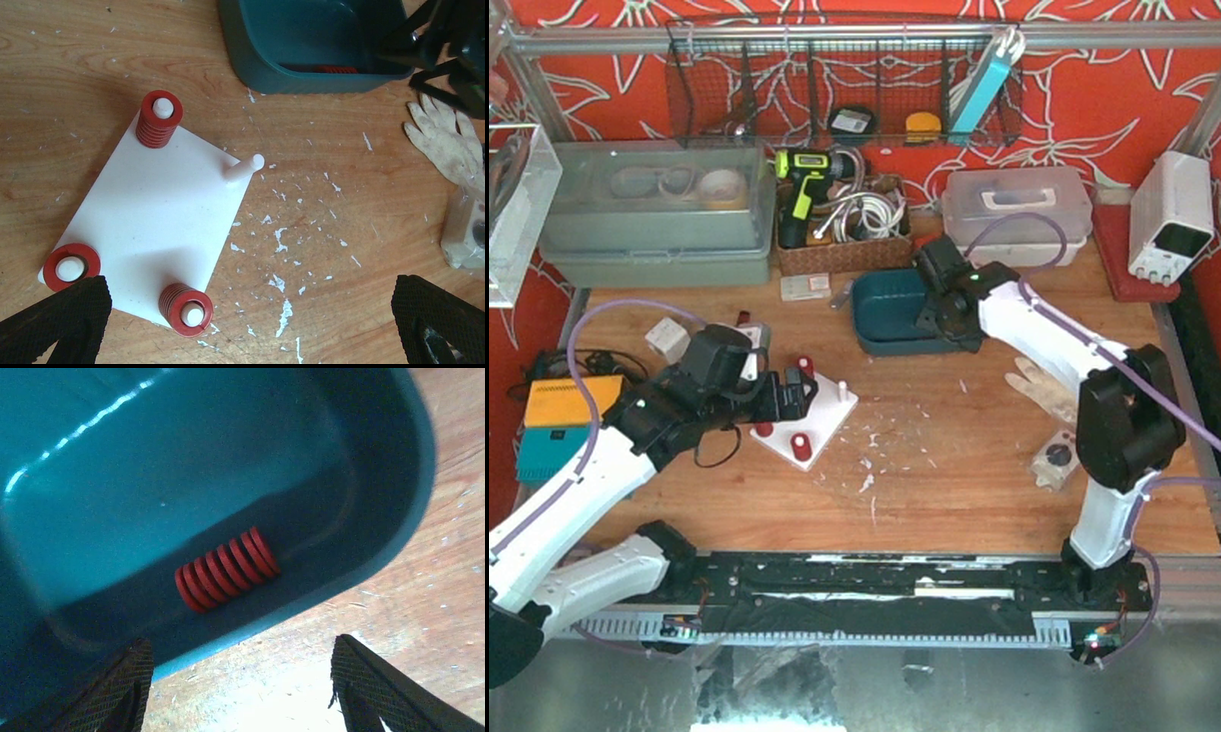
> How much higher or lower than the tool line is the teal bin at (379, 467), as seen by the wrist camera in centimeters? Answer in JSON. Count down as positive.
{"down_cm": -4.5}
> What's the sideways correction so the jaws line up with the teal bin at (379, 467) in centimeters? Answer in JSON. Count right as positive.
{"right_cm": 6.3}
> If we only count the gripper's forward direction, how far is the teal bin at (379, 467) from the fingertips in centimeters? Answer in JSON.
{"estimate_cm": 6.9}
